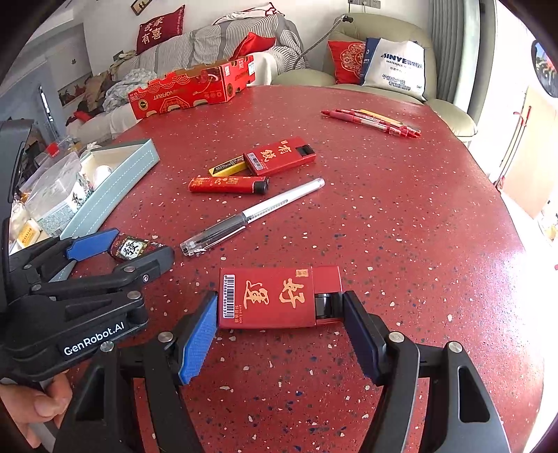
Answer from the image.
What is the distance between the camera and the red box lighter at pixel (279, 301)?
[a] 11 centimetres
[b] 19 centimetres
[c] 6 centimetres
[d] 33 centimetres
a
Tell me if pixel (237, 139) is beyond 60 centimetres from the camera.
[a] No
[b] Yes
a
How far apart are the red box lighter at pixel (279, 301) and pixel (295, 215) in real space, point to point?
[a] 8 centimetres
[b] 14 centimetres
a
